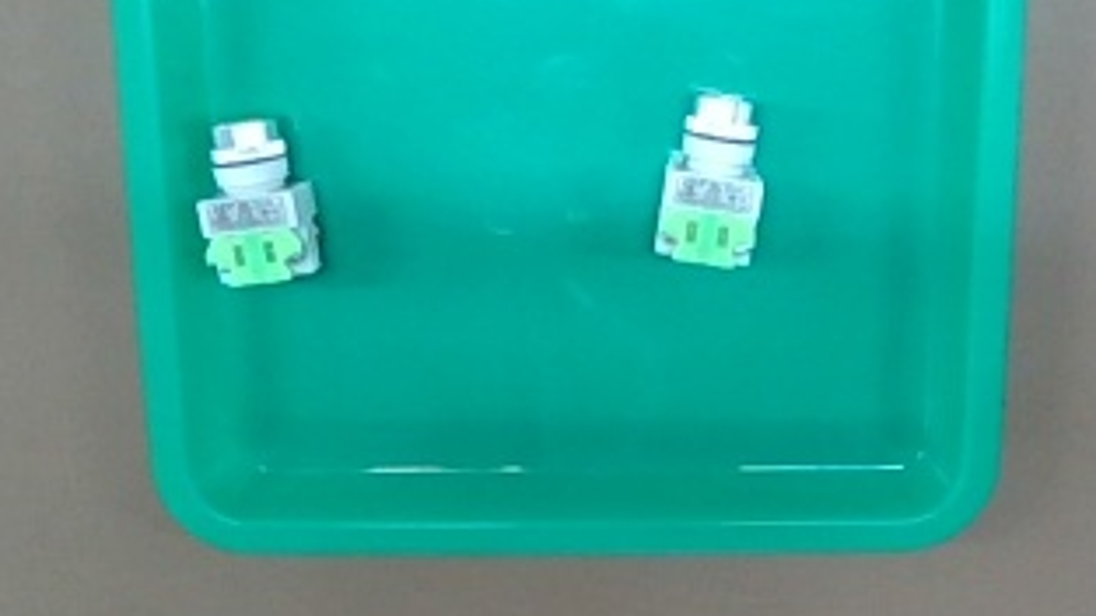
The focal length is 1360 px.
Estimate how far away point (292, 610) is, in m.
0.574
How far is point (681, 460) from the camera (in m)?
0.562
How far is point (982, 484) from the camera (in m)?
0.533
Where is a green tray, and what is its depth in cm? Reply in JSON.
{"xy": [474, 43], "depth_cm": 52.4}
